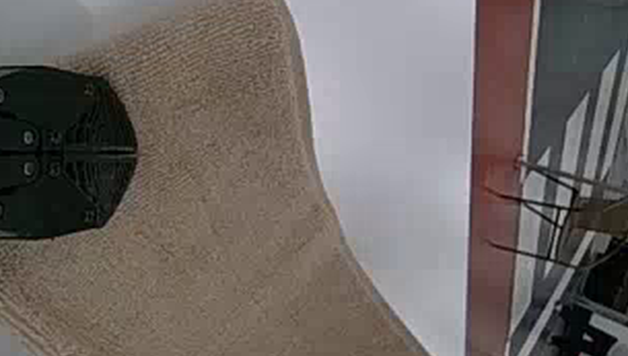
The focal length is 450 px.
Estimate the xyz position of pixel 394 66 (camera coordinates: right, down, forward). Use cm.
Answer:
(6.1, -8.5, 34.0)

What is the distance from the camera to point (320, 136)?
304mm

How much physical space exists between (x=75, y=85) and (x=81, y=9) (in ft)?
0.164

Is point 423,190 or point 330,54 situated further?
point 423,190

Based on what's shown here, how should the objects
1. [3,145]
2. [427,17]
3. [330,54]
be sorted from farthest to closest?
[427,17] → [330,54] → [3,145]

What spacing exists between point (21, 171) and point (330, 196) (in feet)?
0.755

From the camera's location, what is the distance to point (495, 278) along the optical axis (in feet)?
12.446

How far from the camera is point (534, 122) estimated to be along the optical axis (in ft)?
10.609

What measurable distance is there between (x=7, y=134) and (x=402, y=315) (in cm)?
44.2

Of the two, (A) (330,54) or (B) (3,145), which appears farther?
(A) (330,54)

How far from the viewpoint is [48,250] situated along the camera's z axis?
0.182 metres

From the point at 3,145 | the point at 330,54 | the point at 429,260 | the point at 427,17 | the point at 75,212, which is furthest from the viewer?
the point at 429,260

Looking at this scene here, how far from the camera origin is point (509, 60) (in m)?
2.650

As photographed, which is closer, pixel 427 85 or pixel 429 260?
pixel 427 85

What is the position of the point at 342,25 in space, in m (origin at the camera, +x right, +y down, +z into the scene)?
(0.018, -0.099, 0.285)

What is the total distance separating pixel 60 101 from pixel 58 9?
0.053 metres

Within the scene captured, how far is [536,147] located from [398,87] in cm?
344.6

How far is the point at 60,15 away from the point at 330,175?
20.5cm

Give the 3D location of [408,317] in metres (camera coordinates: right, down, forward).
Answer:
(0.102, 0.153, 0.504)

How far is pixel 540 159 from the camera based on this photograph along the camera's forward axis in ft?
11.659

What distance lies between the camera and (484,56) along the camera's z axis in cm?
239.6

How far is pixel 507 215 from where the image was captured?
3.532 m

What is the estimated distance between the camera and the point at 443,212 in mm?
485
